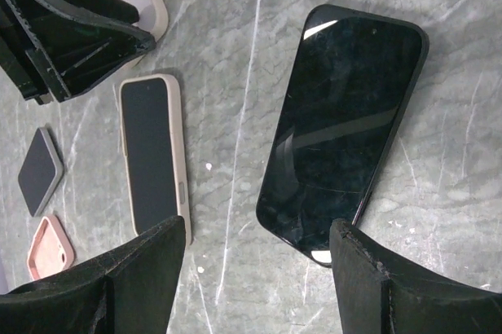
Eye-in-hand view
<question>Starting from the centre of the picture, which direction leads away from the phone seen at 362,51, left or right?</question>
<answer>Left</answer>
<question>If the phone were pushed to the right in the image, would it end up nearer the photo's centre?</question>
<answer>No</answer>
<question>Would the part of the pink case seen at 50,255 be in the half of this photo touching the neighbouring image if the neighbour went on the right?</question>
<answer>No</answer>
